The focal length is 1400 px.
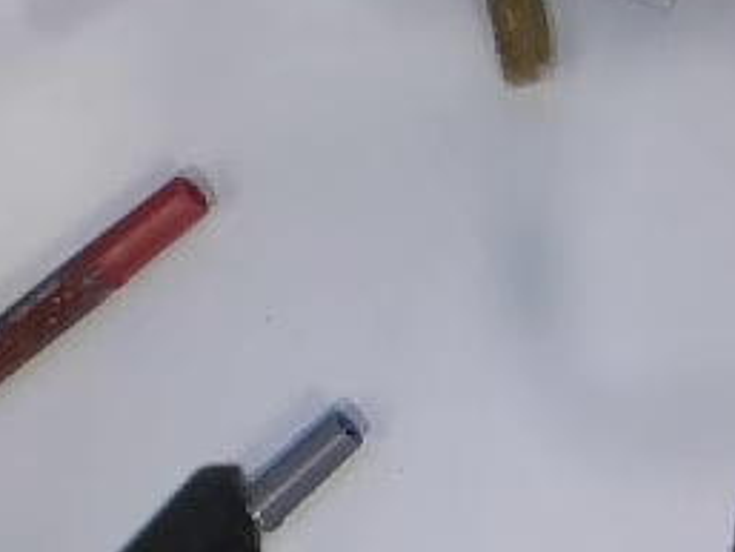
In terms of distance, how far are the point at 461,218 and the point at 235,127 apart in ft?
0.212

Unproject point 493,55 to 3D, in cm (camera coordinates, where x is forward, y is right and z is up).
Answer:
(35.2, 3.2, 5.6)

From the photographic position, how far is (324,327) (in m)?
0.367

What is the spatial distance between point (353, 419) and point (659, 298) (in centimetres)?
8.5

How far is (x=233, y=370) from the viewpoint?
14.72 inches

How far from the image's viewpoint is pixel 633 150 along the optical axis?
0.345 metres

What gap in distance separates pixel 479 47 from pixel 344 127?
4.1 centimetres

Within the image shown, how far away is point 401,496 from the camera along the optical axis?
14.33 inches

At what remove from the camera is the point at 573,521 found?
1.157ft

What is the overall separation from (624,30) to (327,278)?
99mm

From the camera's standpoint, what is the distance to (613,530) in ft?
1.149

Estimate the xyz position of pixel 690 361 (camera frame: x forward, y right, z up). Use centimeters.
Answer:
(34.3, 8.0, -2.1)

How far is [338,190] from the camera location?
36.4 centimetres

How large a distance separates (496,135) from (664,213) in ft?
0.154

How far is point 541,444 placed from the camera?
354 millimetres

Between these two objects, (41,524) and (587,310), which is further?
(41,524)

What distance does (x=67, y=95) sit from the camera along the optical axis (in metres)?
0.382

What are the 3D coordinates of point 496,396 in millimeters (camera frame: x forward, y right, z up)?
(356, 33, -31)

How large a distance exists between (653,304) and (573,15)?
0.247 ft
